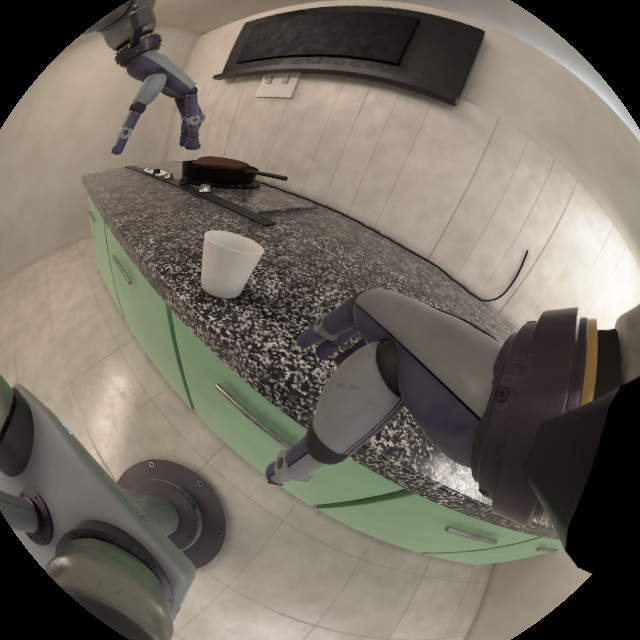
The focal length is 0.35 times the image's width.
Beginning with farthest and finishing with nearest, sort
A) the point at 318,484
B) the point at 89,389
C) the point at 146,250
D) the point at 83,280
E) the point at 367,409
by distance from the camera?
1. the point at 83,280
2. the point at 89,389
3. the point at 318,484
4. the point at 146,250
5. the point at 367,409

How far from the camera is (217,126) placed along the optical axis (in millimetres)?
1310

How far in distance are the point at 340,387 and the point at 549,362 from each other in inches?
2.78

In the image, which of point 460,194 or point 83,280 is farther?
point 83,280

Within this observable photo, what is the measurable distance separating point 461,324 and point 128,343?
1.620 meters

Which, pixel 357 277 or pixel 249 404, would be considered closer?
pixel 249 404

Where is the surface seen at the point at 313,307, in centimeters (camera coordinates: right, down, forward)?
(-1.3, -2.4, 43.5)

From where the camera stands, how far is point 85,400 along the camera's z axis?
687mm

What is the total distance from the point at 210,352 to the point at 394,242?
0.970 metres

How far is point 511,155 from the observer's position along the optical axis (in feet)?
2.000

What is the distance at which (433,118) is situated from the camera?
28.50 inches

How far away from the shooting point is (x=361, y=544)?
2.280ft

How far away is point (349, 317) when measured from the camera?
14.6cm

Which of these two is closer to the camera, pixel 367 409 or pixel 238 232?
pixel 367 409

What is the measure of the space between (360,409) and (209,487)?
41.62 inches

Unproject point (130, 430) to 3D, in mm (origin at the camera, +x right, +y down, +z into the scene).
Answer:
(-947, 552, 740)

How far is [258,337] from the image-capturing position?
321 mm

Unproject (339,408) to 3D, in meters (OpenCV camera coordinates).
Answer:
(0.008, 0.035, 0.083)

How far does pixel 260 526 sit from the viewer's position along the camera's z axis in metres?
0.672

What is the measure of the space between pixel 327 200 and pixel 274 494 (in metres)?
1.638

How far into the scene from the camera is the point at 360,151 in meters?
1.011

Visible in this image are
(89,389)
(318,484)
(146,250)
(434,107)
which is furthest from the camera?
(89,389)

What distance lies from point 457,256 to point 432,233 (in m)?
0.187
